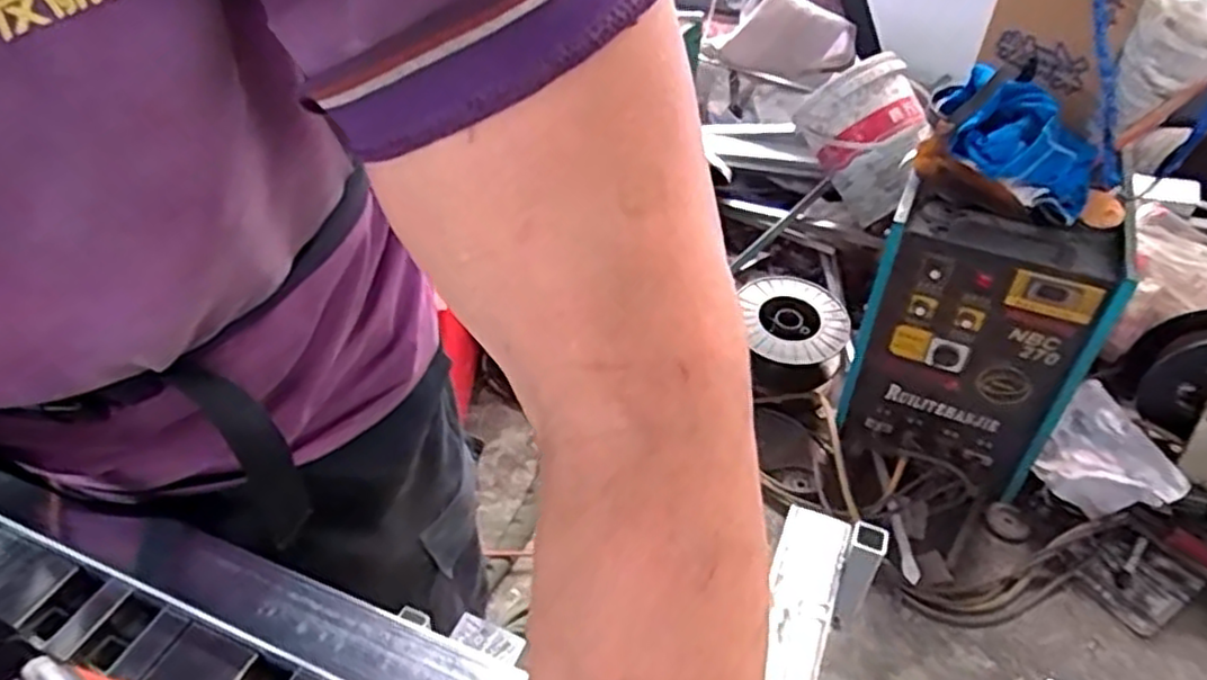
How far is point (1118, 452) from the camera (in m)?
1.449
